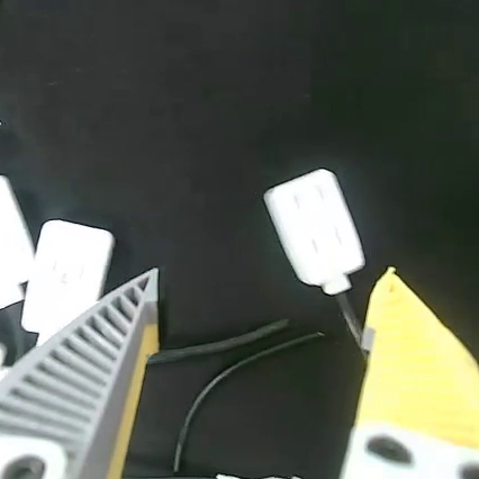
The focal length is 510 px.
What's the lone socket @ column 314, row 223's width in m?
0.035 metres.
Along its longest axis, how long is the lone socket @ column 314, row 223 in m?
0.059 metres.
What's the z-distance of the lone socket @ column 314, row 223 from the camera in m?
0.240 metres.
